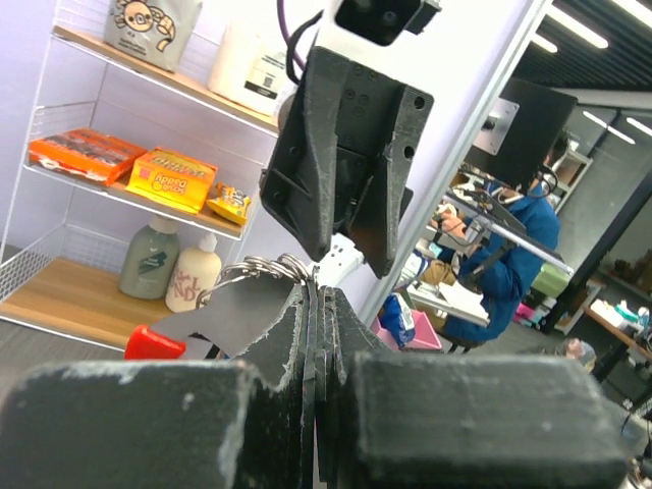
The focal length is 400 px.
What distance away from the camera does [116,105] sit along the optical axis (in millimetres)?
683

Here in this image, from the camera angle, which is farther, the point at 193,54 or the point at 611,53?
the point at 611,53

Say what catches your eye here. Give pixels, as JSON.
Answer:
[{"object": "ring", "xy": [255, 272]}]

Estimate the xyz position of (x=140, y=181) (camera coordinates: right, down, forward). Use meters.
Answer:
(-0.258, -0.090, 0.550)

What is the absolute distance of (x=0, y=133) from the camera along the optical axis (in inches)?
27.21

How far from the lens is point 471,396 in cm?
3.3

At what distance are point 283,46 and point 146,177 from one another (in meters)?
0.268

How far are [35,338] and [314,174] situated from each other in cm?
57.5

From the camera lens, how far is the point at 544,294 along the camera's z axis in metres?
4.367

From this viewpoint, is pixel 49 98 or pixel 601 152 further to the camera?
pixel 601 152

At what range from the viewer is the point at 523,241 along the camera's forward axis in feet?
3.002

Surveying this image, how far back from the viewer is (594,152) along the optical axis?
4.827m

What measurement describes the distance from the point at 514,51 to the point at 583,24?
416.5 cm

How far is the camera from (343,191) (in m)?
0.253

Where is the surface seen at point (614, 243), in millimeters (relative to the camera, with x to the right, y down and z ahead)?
(3164, -30, 4347)

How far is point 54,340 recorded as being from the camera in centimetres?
58.3

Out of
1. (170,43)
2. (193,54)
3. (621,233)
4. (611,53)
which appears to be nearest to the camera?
(170,43)

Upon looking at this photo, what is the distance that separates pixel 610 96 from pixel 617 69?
1.588ft
